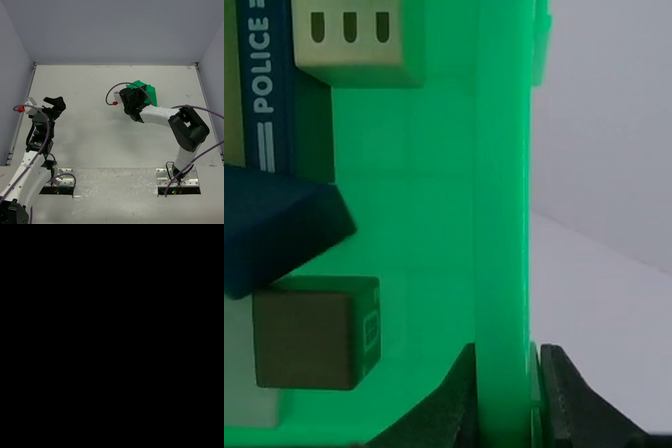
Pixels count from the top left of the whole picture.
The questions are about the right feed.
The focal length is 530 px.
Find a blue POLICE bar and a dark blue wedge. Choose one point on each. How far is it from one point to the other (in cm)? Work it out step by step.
Blue POLICE bar: pixel (262, 55), depth ~ 18.2 cm
Dark blue wedge: pixel (235, 222), depth ~ 17.9 cm
Difference in the image plane ~ 5.9 cm
Depth difference = 18.2 - 17.9 = 0.3 cm
Straight-line distance = sqrt(difference in the image plane**2 + depth difference**2) = sqrt(5.9**2 + 0.3**2) = 5.9 cm
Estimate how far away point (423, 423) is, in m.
0.09
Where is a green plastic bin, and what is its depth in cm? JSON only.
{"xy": [507, 148], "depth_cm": 10.4}
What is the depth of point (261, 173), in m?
0.18
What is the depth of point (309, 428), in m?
0.22
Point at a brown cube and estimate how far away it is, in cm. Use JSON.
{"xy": [311, 336], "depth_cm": 19.2}
